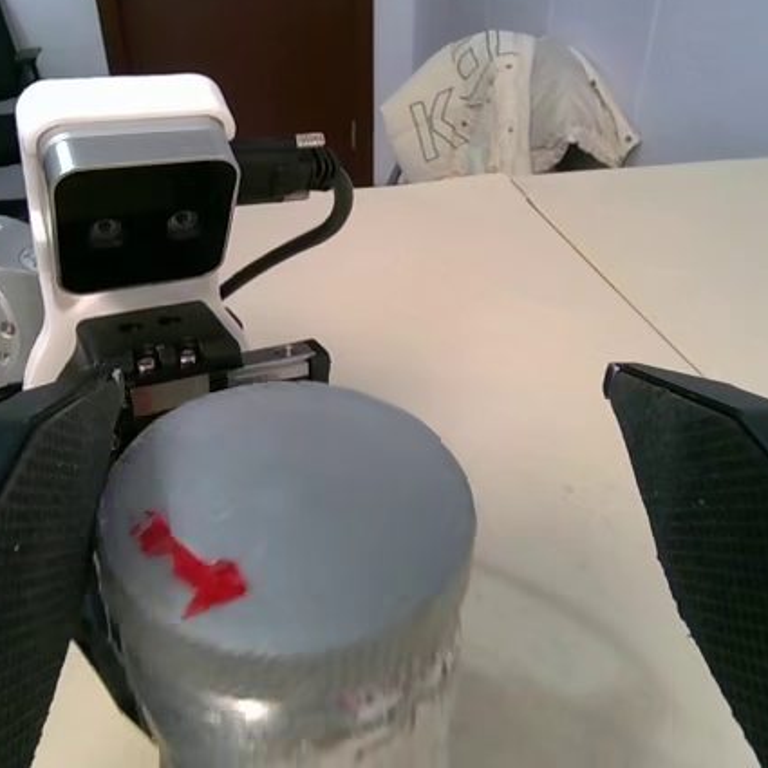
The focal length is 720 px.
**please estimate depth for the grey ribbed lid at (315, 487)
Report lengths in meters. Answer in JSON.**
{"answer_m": 0.092}

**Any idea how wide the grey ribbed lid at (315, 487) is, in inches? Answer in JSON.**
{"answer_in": 1.9}

